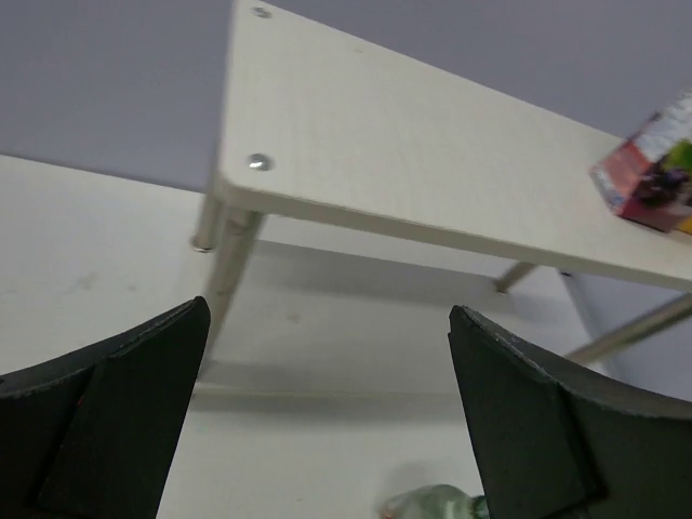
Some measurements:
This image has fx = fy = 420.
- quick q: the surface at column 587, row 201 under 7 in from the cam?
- No
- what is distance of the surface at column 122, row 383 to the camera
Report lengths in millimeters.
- 93 mm
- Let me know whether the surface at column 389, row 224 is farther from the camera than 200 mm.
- Yes
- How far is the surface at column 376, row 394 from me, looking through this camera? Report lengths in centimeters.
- 49.4 cm
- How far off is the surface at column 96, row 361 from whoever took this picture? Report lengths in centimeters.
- 8.8 cm
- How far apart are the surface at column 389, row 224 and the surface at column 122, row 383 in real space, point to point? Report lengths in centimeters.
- 16.8 cm
